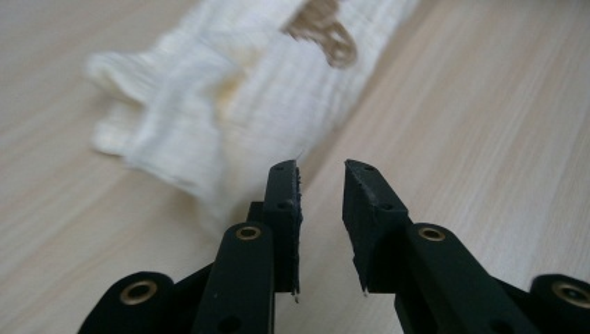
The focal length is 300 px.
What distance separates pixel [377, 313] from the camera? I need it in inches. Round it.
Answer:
5 inches
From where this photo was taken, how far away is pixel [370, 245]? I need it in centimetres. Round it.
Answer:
8 centimetres
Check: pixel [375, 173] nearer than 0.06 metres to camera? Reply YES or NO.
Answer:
NO
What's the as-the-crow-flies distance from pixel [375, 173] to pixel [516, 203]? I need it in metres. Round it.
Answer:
0.10 metres
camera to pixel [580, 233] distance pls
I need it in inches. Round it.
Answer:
6 inches
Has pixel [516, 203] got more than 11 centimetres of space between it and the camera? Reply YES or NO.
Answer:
YES
